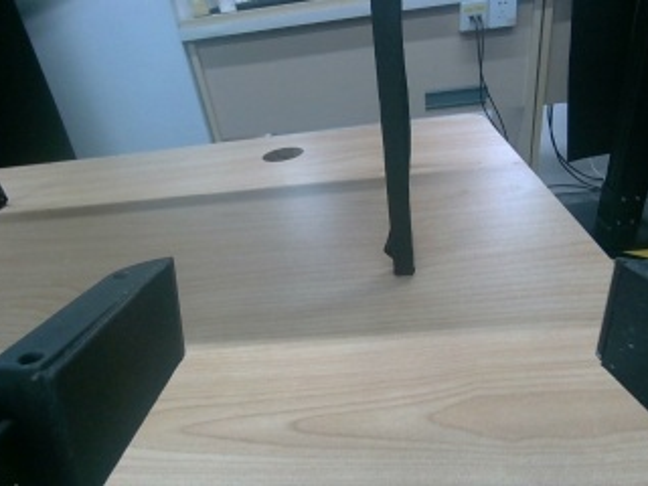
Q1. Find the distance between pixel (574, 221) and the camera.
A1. Roughly 30.3 cm

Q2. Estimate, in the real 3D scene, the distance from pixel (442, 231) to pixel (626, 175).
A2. Roughly 124.3 cm

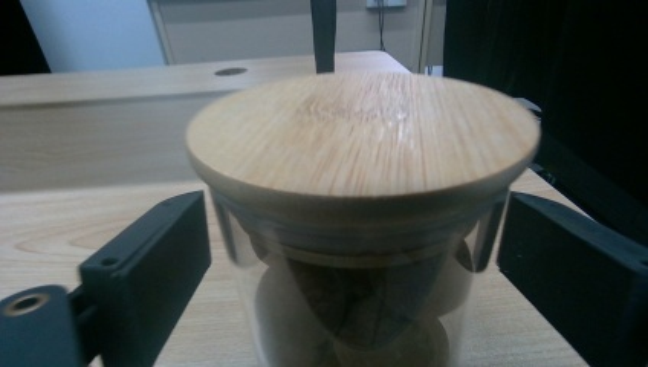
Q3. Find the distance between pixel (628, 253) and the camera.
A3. Roughly 6.5 cm

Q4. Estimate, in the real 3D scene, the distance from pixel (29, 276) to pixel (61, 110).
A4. Roughly 30.1 cm

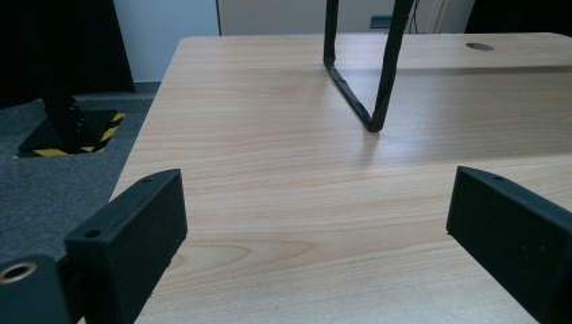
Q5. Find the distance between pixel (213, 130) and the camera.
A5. Roughly 28.3 cm

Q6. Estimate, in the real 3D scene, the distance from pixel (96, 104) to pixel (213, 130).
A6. Roughly 174.4 cm

